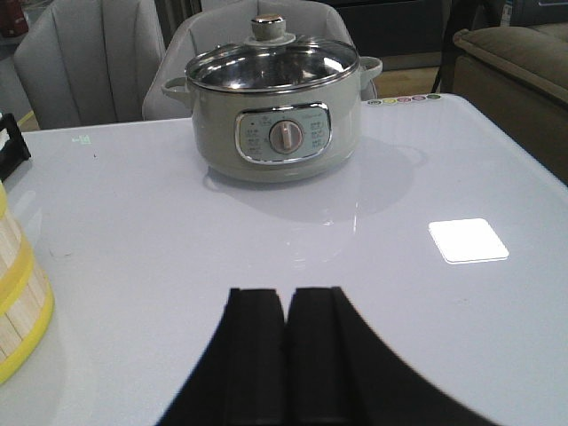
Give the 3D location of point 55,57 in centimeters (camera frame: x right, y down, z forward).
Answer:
(-72.0, -46.5, 140.9)

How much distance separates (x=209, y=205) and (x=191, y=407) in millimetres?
513

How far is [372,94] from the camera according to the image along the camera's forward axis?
875 mm

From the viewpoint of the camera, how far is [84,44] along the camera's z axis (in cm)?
142.7

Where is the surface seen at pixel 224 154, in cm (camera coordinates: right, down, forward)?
(-7.3, -6.3, 57.2)

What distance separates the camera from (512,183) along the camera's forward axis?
1.878 ft

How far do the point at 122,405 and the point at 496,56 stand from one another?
4.879 feet

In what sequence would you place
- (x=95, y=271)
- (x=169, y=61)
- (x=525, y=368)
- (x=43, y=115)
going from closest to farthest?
(x=525, y=368) < (x=95, y=271) < (x=169, y=61) < (x=43, y=115)

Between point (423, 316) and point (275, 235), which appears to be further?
point (275, 235)

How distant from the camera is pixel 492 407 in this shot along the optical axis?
0.321 metres

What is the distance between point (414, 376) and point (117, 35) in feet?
5.003

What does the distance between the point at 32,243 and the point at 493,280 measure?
20.40 inches

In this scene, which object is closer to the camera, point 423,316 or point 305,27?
point 423,316

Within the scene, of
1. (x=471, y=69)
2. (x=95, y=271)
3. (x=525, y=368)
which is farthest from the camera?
(x=471, y=69)

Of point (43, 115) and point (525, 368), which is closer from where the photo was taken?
point (525, 368)

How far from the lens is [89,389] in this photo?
0.358 metres

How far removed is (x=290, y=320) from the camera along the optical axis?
0.343 feet

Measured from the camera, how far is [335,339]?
0.097 metres

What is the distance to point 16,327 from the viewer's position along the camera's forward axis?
0.376 meters

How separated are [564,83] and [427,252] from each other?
944mm

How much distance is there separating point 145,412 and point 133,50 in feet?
4.168

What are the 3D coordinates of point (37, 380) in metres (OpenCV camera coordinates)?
(-0.204, 0.148, 0.369)

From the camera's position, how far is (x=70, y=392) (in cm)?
35.7
